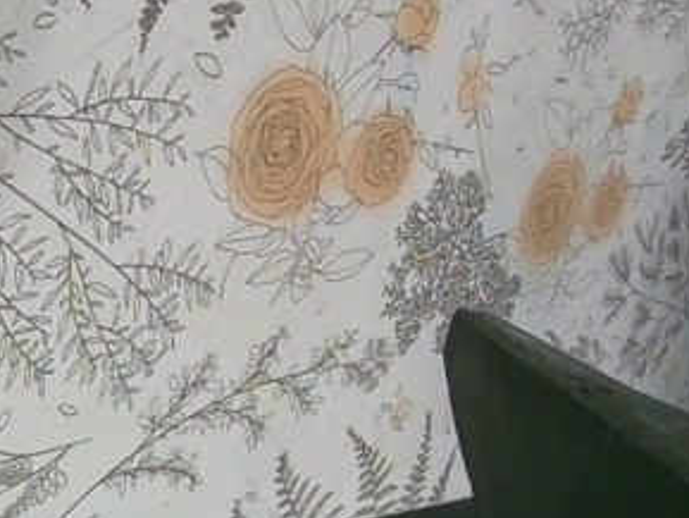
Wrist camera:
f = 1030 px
the spot at 663,318 camera distance ... 0.488 metres
larger camera distance the spot at 13,481 or the spot at 506,201 ... The spot at 506,201
farther from viewpoint the spot at 544,328 vs the spot at 432,65 ... The spot at 544,328
